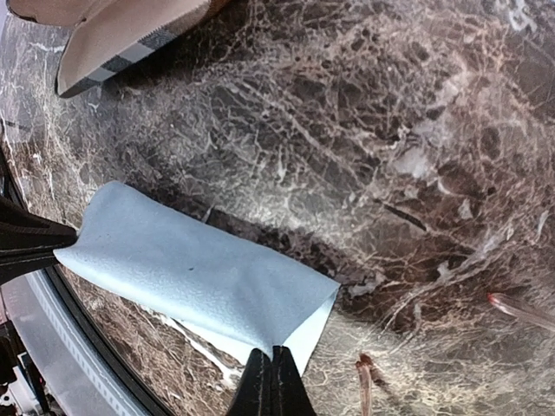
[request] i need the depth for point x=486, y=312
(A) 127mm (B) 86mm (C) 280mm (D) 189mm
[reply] B
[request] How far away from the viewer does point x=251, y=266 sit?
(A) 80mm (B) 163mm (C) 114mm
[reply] C
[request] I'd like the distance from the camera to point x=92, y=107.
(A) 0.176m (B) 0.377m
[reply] A
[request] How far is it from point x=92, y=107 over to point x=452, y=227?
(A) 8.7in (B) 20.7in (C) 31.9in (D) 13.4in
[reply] A
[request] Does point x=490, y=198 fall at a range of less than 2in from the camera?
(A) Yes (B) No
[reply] B
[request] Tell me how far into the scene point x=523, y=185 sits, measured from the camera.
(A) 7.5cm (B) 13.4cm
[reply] A
